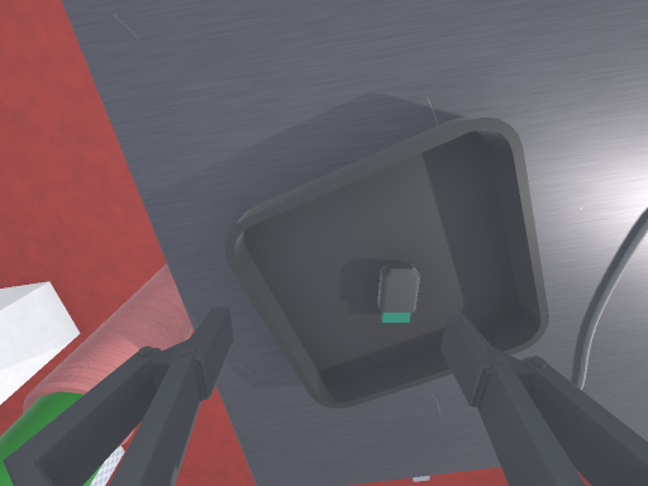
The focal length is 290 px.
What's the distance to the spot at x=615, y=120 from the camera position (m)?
Roughly 0.19 meters

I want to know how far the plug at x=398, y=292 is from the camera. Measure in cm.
Roughly 21 centimeters

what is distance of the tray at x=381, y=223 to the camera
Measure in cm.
Roughly 21 centimeters

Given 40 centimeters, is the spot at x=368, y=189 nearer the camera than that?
Yes

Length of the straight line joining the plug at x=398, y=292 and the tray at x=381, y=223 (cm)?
Roughly 5 centimeters

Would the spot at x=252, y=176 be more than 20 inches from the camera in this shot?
No

